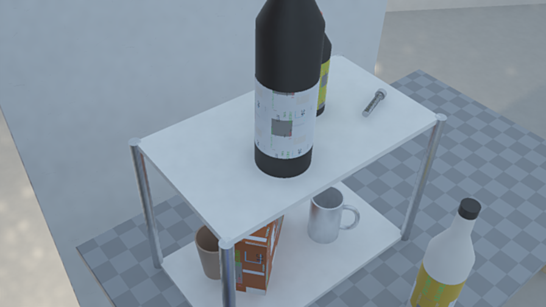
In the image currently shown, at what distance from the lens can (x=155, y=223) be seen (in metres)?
0.959

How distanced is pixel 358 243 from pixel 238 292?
272mm

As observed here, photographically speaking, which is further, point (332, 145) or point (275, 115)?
point (332, 145)

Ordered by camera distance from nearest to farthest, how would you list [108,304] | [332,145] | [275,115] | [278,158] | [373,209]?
1. [275,115]
2. [278,158]
3. [332,145]
4. [373,209]
5. [108,304]

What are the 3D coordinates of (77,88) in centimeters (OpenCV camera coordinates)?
(-40.2, -13.4, 108.2)

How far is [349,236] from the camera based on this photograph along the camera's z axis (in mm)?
1103

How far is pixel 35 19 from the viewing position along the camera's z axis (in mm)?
949

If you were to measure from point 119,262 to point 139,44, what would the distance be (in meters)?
0.457

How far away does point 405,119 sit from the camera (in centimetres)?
89.4

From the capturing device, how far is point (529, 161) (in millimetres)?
1311

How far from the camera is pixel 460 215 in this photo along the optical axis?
2.595 feet

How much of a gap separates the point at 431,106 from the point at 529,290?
956 millimetres

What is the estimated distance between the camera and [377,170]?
4.175ft

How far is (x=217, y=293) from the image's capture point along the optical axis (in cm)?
99.2

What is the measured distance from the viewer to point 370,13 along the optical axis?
1594mm

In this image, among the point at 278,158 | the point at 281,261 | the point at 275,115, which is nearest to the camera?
the point at 275,115

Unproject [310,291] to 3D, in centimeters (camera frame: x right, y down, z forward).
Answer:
(7.1, 26.3, 100.2)

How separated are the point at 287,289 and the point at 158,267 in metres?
0.260

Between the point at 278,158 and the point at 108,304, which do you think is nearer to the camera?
the point at 278,158

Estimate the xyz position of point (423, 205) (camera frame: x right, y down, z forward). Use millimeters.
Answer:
(340, 118, 1191)

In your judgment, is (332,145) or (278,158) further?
(332,145)

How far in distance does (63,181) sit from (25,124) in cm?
18.5

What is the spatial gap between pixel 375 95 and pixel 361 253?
0.340 metres
